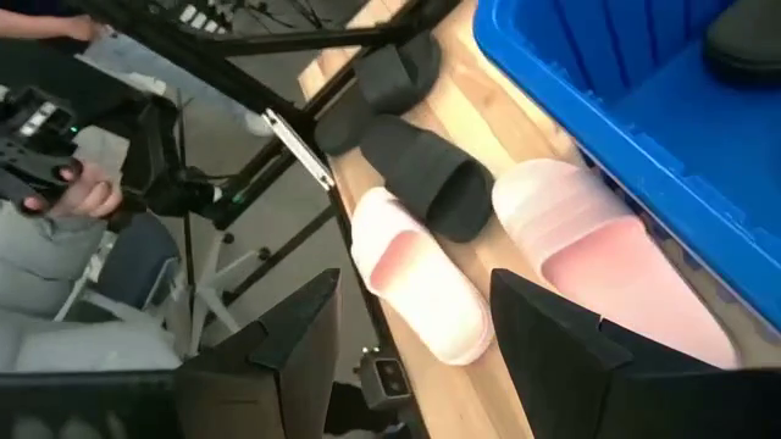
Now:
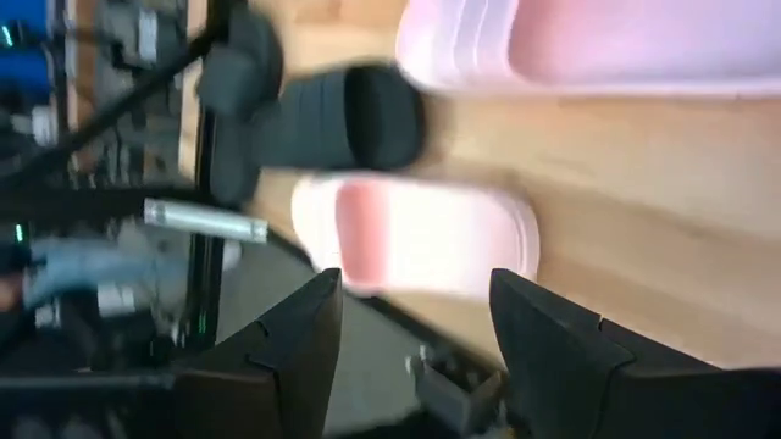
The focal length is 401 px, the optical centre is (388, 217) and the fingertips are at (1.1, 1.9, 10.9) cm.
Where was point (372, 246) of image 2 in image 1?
[392, 273]
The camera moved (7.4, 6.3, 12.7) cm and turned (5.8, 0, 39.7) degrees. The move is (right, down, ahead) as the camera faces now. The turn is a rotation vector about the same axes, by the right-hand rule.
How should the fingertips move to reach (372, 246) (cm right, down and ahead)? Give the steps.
Match in image 1: (392, 273)
Lens distortion: small
Without the rotation = (392, 273) rotated by (-5.8, 0, -39.7) degrees = (441, 296)
Parallax in x = 441 - 372 = 69 px
Pixels from centre = 441 - 388 = 53 px
Depth = (focal length * move right - pixels from centre * move ahead) / parallax = (401 * 7.4 - 53 * 12.7) / 69 = (2967.4 - 673.1) / 69 = 2294.3 / 69 = 33.3 cm
Right of the camera = (x - centre x) * depth / focal length = (372 - 388) * 33.3 / 401 = -1.3 cm
Down from the camera = (y - centre y) * depth / focal length = (246 - 217) * 33.3 / 401 = 2.4 cm
From the fingertips = (right, down, depth) - fingertips = (-1.3, 2.4, 33.3) - (1.1, 1.9, 10.9) = (-2.4, 0.5, 22.4) cm
If I closed now, would that point be between the fingertips? no
